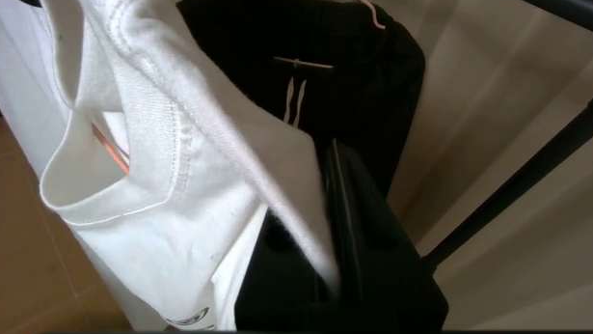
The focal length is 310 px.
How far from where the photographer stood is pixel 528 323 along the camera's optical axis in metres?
0.68

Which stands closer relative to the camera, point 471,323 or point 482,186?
point 482,186

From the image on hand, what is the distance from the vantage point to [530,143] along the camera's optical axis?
49.6 cm

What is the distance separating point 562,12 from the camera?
220mm

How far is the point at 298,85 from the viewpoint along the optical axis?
56.0 centimetres

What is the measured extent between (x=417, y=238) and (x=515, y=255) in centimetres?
26.7

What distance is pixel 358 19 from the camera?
0.50m

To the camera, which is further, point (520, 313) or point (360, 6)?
point (520, 313)

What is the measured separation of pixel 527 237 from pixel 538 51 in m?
0.35

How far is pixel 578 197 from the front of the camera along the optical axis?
1.566 ft

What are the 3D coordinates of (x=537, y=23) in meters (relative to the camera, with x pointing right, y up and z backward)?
(0.322, 0.191, -0.410)

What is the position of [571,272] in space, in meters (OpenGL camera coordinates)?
(0.490, -0.188, -0.549)

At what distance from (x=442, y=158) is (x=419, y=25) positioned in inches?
10.89

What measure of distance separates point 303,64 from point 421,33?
219 mm

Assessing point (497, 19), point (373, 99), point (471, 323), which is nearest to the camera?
point (497, 19)

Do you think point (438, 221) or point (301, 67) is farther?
point (438, 221)

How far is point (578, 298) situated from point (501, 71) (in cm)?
44.5

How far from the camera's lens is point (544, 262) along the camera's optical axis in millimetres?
583

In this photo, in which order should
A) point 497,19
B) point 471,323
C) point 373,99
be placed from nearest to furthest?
point 497,19 → point 373,99 → point 471,323

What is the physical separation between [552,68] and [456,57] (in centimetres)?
13.9

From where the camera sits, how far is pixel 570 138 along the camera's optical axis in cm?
25.1

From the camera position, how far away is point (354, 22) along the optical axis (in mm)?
499

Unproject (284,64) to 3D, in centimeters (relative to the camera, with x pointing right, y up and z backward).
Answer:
(-2.0, 17.6, -53.4)
